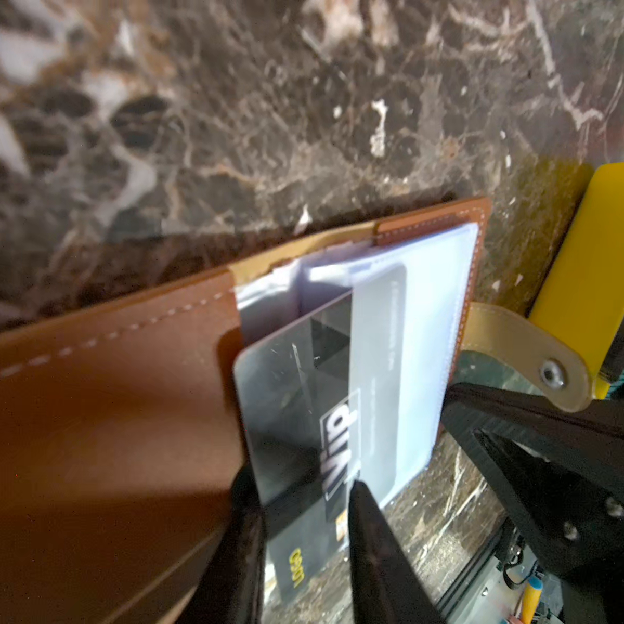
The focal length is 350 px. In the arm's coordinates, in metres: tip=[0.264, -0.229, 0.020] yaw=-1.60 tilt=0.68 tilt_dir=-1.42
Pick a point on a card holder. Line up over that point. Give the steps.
Card holder: at (27, 464)
Where the gripper would land: (300, 503)
Offset right in the image ≈ -0.050 m
Offset up in the image ≈ 0.041 m
Image right, in the arm's axes = (cos(yaw), sin(yaw)) = (cos(-1.60), sin(-1.60)) = (-0.029, -1.000)
Image up, in the arm's axes = (-sin(yaw), cos(yaw)) = (1.000, -0.029)
Move = offset right × image right + offset up × image up = -0.050 × (-0.029, -1.000) + 0.041 × (1.000, -0.029) = (0.042, 0.049) m
Goal = tip + move = (0.264, -0.229) + (0.042, 0.049) = (0.306, -0.180) m
Length of the move = √(0.042² + 0.049²) = 0.065 m
Lined up already (within 0.02 m)? 0.065 ≥ 0.02, so no
